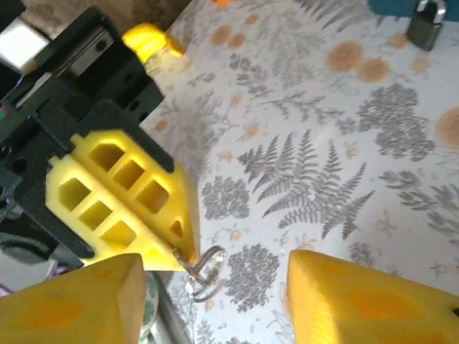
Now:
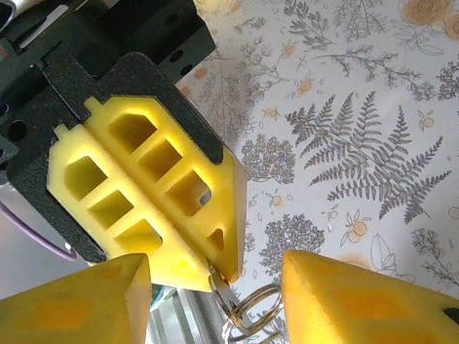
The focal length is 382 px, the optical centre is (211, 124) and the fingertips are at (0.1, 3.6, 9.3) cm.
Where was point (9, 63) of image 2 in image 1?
[10, 117]
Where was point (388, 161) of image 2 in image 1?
[325, 188]
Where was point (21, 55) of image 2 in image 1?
[20, 110]
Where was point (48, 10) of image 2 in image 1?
[35, 78]
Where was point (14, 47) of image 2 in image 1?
[13, 105]
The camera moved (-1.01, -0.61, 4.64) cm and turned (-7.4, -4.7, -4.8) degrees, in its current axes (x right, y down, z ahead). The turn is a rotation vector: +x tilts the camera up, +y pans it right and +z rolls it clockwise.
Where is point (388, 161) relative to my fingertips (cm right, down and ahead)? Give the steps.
In image 1: (325, 188)
Lens distortion: small
Corrected for the turn = (325, 188) rotated by (7.4, 4.7, 4.8) degrees = (354, 150)
Disparity in x = 354 - 388 = -34 px
Pixels from centre = 354 - 211 = 143 px
Depth = (focal length · move right - pixels from centre · move ahead) / disparity = (382 · (-1.01) - 143 · 4.64) / (-34) = (-385.82 - 663.52) / (-34) = -1049.34 / (-34) = 30.9 cm
Right of the camera = (x - centre x) · depth / focal length = (388 - 211) · 30.9 / 382 = 14.3 cm
Down from the camera = (y - centre y) · depth / focal length = (161 - 124) · 30.9 / 382 = 3.0 cm
From the fingertips = (right, down, depth) - fingertips = (14.3, 3.0, 30.9) - (0.1, 3.6, 9.3) = (14.2, -0.6, 21.6) cm
Between the fingers? no
